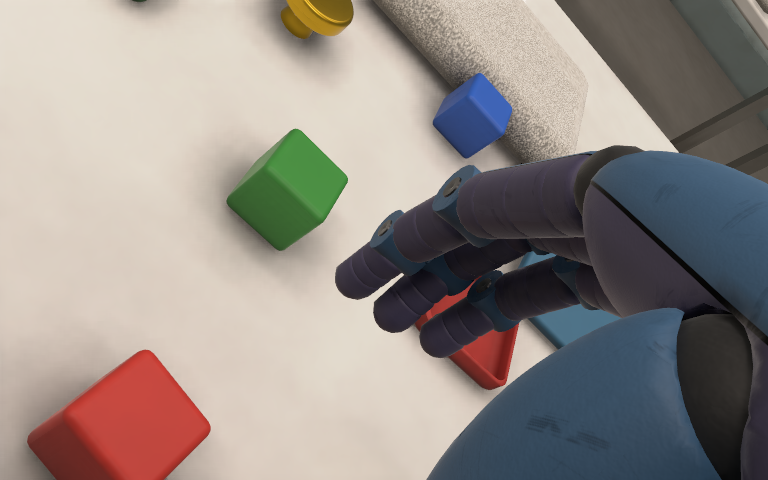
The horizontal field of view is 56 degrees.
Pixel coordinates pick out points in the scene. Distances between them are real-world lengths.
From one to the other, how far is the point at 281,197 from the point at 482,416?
0.346 meters

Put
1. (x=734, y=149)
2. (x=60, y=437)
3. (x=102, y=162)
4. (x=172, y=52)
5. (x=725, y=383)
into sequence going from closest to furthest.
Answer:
(x=725, y=383) → (x=60, y=437) → (x=102, y=162) → (x=172, y=52) → (x=734, y=149)

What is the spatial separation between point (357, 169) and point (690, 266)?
0.471 m

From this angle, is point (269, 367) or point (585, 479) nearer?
point (585, 479)

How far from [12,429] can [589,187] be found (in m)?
0.291

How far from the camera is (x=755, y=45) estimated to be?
5.244 m

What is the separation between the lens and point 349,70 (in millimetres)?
606

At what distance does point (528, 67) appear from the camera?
0.732 m

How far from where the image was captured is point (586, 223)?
122 millimetres

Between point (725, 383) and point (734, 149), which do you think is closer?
point (725, 383)

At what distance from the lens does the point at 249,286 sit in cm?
43.8

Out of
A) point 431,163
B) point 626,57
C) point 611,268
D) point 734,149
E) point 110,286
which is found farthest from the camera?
point 734,149

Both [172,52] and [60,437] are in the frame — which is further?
[172,52]

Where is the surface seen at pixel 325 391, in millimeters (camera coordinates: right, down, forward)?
(-36, 94, 444)

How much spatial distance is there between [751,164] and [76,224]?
9.964 feet

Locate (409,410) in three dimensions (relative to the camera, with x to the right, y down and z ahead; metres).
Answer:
(0.017, 0.115, 0.485)

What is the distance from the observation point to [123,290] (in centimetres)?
38.1

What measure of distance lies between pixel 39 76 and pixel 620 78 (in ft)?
12.065

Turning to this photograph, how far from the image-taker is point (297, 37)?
1.891ft

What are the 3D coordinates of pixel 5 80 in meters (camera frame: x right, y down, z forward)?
(-0.204, -0.086, 0.386)

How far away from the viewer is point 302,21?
0.547 metres

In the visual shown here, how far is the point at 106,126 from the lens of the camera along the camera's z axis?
41.7cm

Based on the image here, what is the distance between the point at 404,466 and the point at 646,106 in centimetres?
371.6
